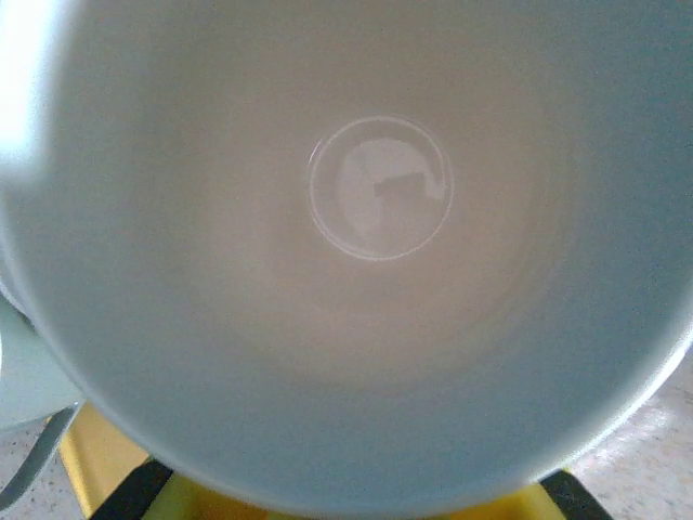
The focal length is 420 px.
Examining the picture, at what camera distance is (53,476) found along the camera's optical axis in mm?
263

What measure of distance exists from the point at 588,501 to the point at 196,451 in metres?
0.051

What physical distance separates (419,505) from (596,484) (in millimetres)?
234

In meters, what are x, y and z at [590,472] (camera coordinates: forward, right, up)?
(0.223, 0.130, -0.114)

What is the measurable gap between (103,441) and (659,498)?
0.316 m

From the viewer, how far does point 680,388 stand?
220mm

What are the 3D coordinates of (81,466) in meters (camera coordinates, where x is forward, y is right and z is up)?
(0.254, -0.161, -0.126)

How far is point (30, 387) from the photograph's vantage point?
179 millimetres

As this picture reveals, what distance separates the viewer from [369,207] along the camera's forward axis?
0.404 ft

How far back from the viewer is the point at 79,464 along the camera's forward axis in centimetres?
25.4

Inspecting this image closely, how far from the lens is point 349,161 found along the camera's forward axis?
0.123 m

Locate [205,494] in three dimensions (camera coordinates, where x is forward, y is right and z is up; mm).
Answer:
(54, -18, -30)

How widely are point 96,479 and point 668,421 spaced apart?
0.328 meters

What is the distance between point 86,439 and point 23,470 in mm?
54

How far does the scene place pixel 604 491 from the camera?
0.221m

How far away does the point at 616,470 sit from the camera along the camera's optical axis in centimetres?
22.1

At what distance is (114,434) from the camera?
0.843 ft
